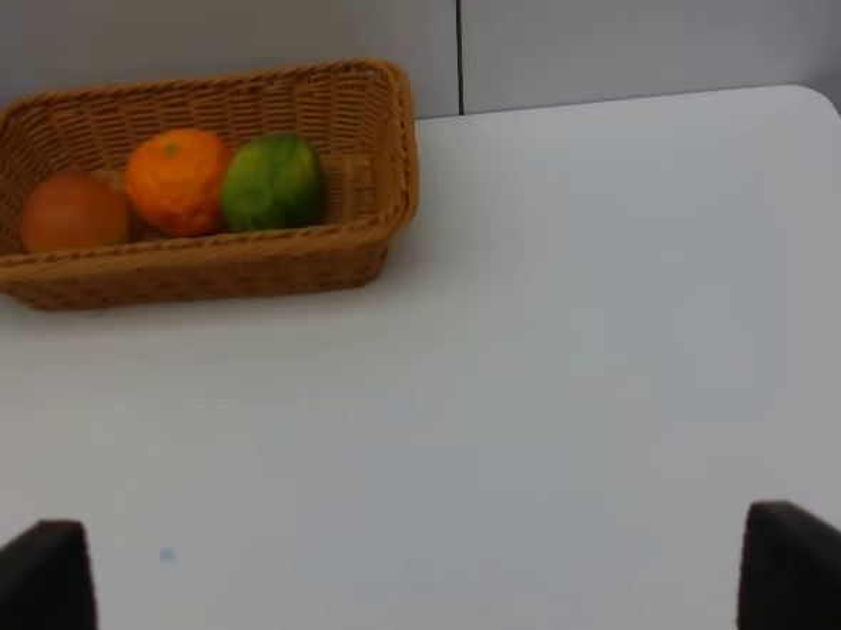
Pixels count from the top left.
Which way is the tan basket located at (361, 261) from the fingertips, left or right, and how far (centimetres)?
left: 1.8
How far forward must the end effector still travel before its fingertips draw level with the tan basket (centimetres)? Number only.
39.4
